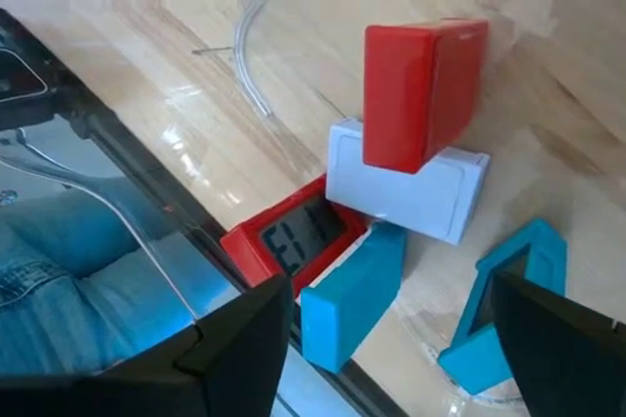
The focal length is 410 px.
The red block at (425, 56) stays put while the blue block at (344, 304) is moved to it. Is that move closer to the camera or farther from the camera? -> closer
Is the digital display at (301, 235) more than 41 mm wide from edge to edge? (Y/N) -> N
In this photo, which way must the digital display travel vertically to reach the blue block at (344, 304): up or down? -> down
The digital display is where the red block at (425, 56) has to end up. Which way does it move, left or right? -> left
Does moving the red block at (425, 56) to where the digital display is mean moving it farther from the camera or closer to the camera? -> farther
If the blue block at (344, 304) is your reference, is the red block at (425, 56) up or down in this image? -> up
